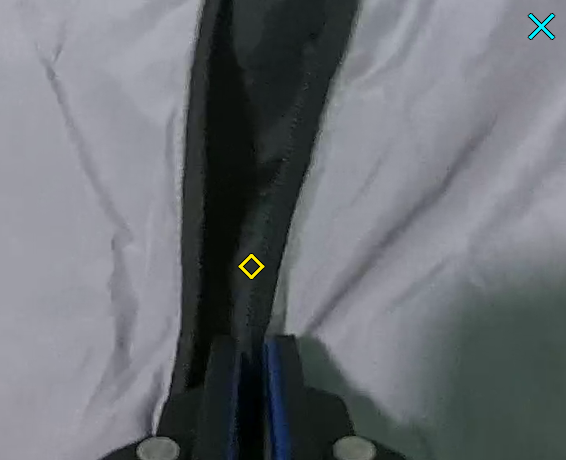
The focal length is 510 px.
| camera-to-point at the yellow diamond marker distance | 12.8 centimetres |
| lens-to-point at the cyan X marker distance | 12.8 centimetres |
